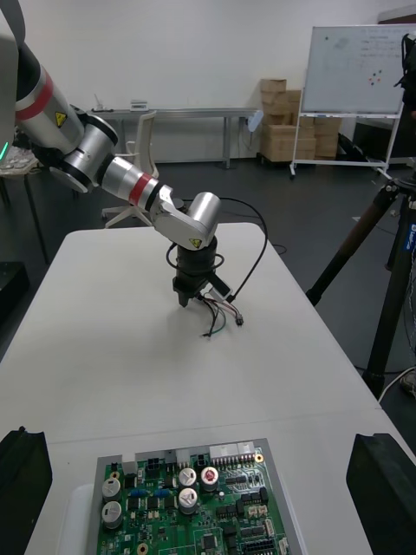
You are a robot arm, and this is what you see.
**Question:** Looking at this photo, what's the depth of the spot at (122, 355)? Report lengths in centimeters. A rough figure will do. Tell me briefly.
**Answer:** The spot at (122, 355) sits 72cm from the camera.

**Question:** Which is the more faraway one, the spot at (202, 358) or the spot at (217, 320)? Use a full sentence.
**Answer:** Comparing the spot at (217, 320) and the spot at (202, 358), the more distant object is the spot at (217, 320).

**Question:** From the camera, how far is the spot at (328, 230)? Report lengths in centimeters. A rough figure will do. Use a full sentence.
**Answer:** The spot at (328, 230) has a depth from the camera of 316cm.

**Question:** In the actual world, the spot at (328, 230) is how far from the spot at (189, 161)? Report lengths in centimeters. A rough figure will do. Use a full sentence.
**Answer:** The straight-line distance between the spot at (328, 230) and the spot at (189, 161) is 261cm.

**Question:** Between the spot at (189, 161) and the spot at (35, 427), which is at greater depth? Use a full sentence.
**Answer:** Given the spot at (189, 161) and the spot at (35, 427), the farther one from the lens is the spot at (189, 161).

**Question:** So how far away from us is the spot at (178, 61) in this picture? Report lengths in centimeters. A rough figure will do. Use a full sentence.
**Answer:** In camera coordinates, the spot at (178, 61) has a depth of 421cm.

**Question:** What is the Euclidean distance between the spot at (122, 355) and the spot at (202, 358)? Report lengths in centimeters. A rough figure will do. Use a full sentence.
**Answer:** The 3D distance between the spot at (122, 355) and the spot at (202, 358) comes to 17cm.

